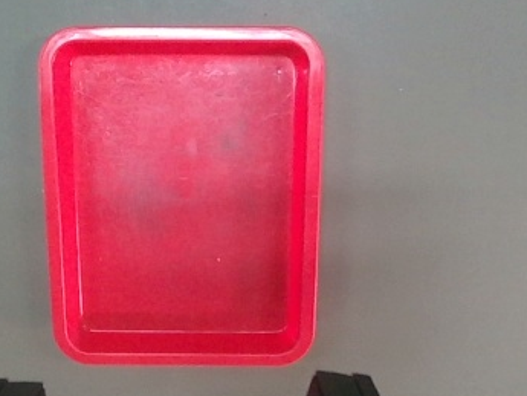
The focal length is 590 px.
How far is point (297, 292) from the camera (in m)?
0.604
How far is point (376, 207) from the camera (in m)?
0.598
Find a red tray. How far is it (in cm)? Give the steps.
Pixel: (181, 194)
Edges: (181, 28), (181, 364)
Span in the image = 364 - 28 = 336 px
Real span: about 33.2 cm
Distance from the camera = focal length * real span / span in the image = 590 * 33.2 / 336 = 58.3 cm
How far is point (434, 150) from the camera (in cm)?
58.6
